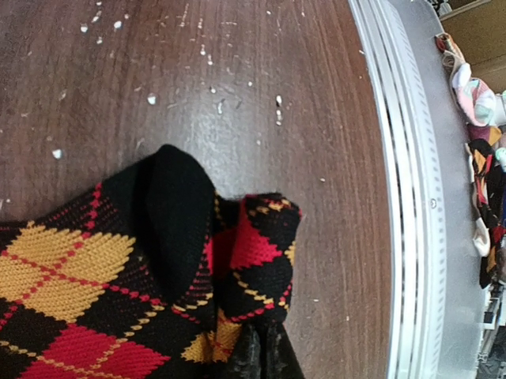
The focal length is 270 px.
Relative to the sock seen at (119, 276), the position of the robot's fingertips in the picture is lower.
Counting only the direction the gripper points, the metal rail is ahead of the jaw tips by 12.6 centimetres.
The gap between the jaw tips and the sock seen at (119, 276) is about 5.7 centimetres.
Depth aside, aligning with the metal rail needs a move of 12.9 centimetres to the right and 0.1 centimetres up.
